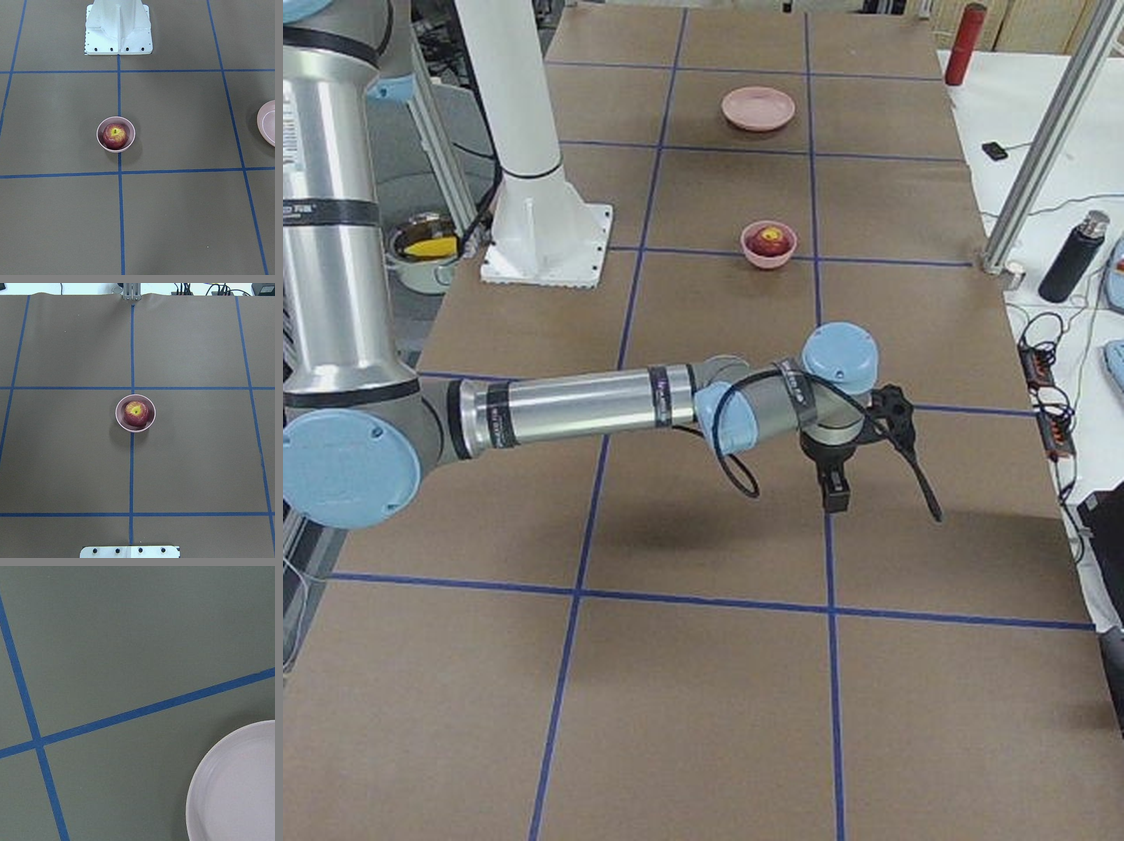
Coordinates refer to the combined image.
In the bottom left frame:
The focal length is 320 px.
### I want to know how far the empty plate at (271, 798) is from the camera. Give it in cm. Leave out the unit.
37.6

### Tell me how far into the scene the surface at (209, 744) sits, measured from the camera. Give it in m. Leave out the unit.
0.382

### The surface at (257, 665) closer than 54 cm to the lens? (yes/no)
Yes

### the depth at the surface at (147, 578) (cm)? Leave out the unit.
38.8

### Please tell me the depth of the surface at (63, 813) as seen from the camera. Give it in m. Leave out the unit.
0.384

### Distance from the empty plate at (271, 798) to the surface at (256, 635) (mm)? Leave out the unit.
190

